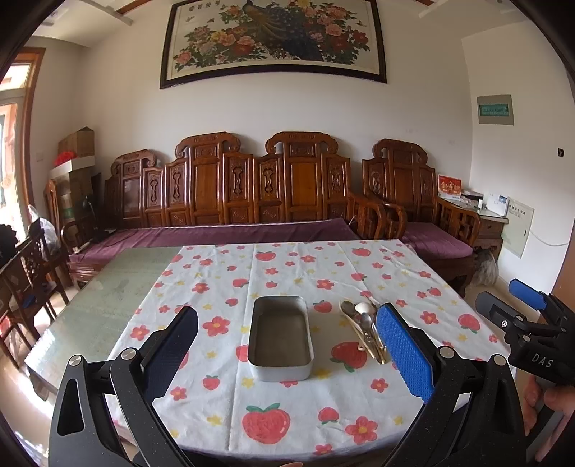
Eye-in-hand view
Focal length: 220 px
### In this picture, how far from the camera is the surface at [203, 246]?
Looks like 92.4 centimeters.

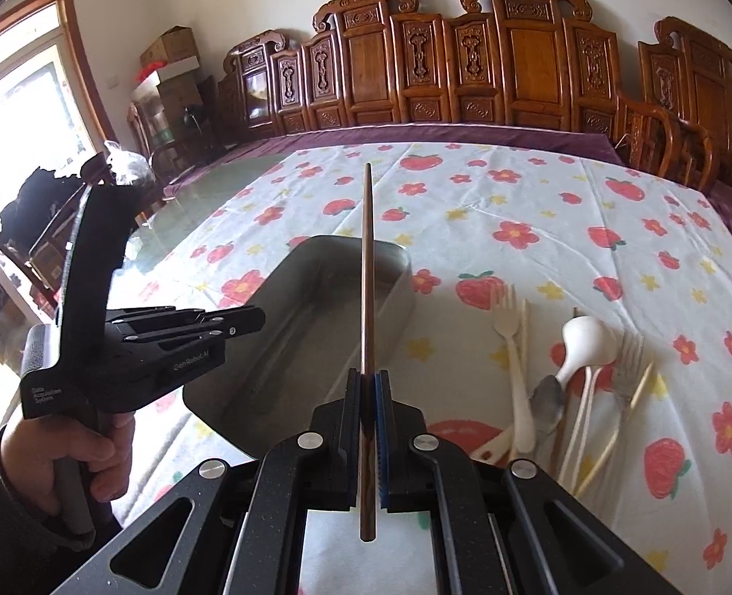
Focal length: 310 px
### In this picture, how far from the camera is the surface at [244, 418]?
Looks like 24.0 centimeters.

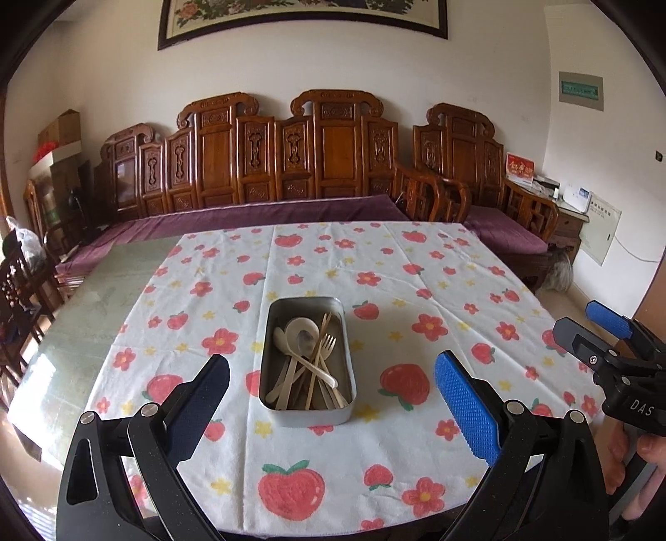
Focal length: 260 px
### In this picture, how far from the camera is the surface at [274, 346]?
Looks like 40.5 centimeters.

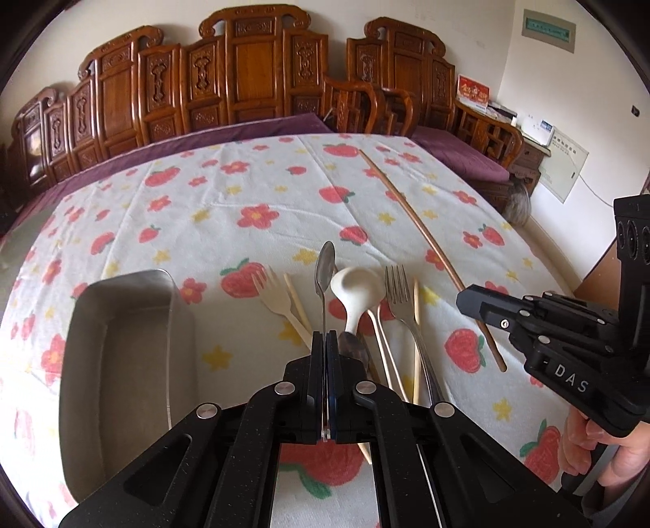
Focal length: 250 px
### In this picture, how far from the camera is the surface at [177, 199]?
Looks like 34.2 centimeters.

